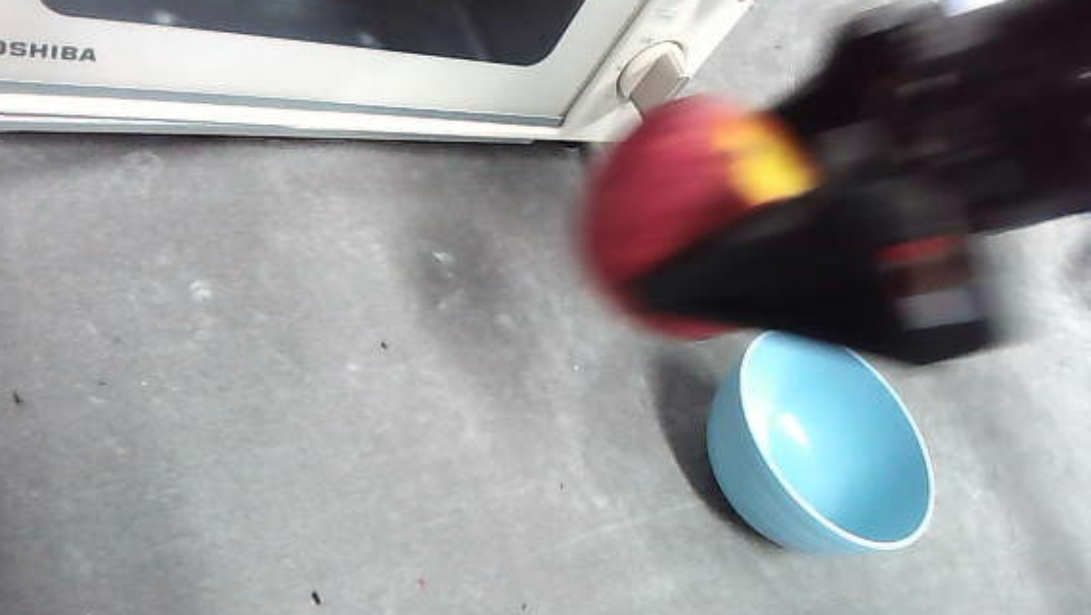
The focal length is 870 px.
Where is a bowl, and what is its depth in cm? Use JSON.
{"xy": [816, 451], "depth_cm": 48.5}
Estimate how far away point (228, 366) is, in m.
0.35
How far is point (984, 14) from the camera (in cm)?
24.7
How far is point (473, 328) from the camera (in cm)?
42.5
